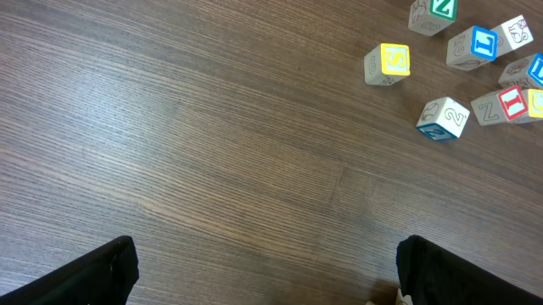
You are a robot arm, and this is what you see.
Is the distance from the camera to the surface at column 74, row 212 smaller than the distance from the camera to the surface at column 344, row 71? Yes
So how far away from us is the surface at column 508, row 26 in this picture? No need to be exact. About 28 cm
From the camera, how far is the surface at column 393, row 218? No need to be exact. About 27 cm
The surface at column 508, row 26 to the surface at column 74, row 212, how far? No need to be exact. About 45 cm
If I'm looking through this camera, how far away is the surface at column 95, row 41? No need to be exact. About 24 cm
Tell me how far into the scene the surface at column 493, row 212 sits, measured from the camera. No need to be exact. About 30 cm
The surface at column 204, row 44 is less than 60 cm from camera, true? Yes
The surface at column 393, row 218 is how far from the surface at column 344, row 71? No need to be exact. About 16 cm
